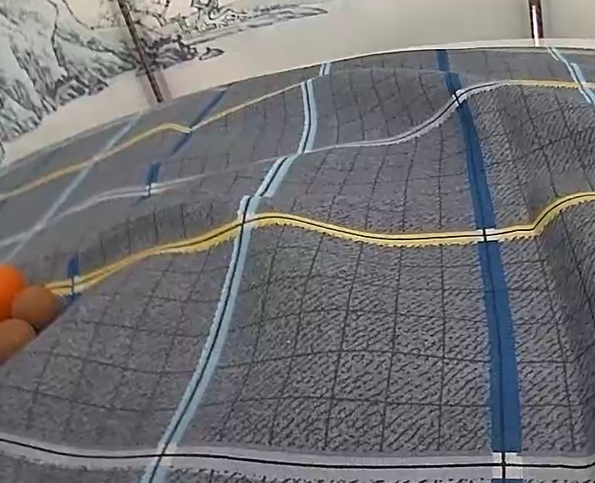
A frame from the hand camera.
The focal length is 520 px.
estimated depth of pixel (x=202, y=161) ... 35.2 cm.
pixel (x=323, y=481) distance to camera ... 13.2 cm.
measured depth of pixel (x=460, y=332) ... 16.5 cm.
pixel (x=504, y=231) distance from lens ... 20.5 cm.
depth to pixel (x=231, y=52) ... 64.8 cm.
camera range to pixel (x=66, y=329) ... 20.9 cm.
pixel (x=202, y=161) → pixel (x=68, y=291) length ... 14.0 cm.
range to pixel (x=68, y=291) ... 24.9 cm.
